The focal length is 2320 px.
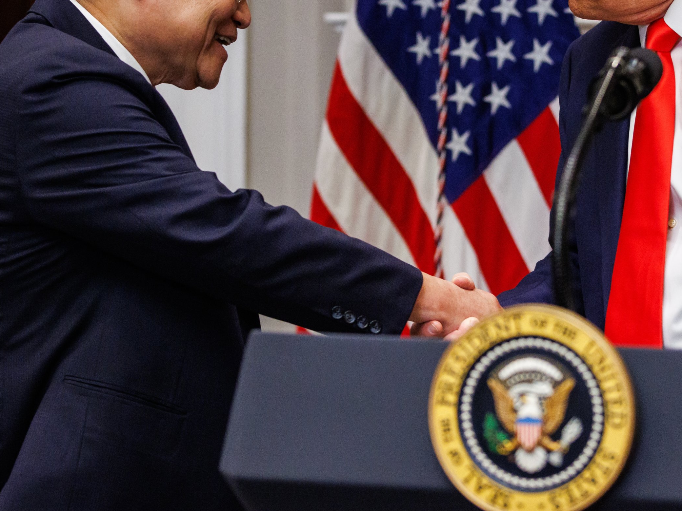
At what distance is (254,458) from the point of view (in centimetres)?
151

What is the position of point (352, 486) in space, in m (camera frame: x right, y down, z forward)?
(0.01, 0.15, 1.47)

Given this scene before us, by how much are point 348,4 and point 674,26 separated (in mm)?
3016

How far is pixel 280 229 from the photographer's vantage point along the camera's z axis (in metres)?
2.94

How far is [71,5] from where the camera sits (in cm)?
313

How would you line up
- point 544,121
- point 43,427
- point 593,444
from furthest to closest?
1. point 544,121
2. point 43,427
3. point 593,444

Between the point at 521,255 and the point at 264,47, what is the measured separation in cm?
103

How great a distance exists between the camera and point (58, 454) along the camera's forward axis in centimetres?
273

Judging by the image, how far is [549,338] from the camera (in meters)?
1.38

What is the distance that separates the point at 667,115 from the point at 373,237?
8.96ft

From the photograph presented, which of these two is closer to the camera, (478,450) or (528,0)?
(478,450)

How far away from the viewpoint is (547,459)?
1.38 meters

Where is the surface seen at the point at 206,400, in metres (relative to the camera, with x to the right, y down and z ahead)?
(-0.17, 0.18, 2.94)

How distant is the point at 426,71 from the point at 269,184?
81cm

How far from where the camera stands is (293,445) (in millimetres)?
1506

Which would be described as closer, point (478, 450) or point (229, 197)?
point (478, 450)

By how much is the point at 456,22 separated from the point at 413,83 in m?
0.18

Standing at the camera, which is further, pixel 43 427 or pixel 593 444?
pixel 43 427

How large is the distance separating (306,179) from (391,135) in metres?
0.63

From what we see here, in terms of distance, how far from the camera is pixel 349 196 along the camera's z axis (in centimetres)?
547

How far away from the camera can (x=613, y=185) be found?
2.95m

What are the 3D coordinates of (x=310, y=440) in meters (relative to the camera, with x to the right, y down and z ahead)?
(-0.02, 0.12, 1.50)

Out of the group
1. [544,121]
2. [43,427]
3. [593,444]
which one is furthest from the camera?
[544,121]
